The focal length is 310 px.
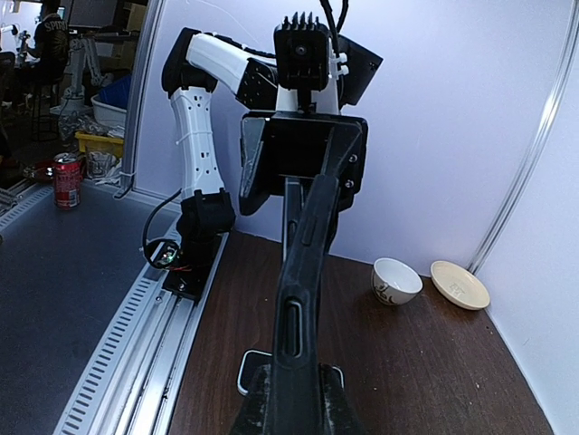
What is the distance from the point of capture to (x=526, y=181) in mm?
691

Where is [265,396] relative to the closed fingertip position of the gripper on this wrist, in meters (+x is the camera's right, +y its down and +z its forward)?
(-0.009, -0.009, -0.025)

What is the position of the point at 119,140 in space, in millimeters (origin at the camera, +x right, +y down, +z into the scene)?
(-494, -213, 760)

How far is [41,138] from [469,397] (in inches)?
142.22

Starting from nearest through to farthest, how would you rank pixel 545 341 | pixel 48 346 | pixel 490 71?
1. pixel 48 346
2. pixel 545 341
3. pixel 490 71

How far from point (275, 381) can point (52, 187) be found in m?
0.815

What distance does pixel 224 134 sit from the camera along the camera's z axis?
66.3 centimetres

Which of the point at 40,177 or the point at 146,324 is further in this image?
the point at 40,177

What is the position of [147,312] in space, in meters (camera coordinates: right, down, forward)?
(-0.226, 0.150, 0.423)

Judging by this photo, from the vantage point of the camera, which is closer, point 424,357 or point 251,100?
point 251,100

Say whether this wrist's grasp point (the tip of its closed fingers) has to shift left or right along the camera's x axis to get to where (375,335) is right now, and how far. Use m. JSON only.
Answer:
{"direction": "right", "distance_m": 0.151}

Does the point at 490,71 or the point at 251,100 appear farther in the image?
the point at 490,71

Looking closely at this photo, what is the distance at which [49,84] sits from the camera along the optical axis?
2.268 m

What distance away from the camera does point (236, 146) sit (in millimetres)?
677

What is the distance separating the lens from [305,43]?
0.177 metres

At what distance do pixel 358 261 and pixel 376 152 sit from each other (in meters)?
0.268

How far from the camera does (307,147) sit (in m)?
0.230

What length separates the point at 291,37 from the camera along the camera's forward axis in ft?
0.571

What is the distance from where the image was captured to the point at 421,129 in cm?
66.2

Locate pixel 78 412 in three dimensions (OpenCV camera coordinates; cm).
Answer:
(-25.4, 23.2, 24.7)

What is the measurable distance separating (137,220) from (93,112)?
49.5cm

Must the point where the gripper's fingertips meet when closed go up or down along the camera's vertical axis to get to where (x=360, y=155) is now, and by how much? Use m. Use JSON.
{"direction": "up", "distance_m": 0.099}

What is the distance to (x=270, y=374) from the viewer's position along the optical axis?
0.236 ft

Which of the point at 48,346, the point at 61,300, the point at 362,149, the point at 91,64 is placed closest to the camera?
the point at 362,149

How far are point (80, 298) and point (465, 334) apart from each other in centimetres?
76.8

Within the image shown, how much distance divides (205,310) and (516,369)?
2.233 feet

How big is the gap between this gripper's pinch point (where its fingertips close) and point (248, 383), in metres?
0.328
